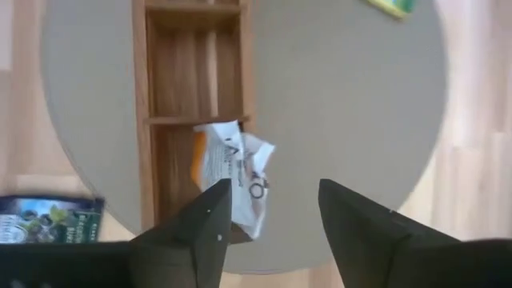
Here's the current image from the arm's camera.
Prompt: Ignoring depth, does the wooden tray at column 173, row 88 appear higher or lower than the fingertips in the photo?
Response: Higher

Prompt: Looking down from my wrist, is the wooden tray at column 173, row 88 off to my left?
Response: Yes

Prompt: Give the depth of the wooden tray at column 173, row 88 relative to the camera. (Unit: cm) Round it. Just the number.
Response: 21

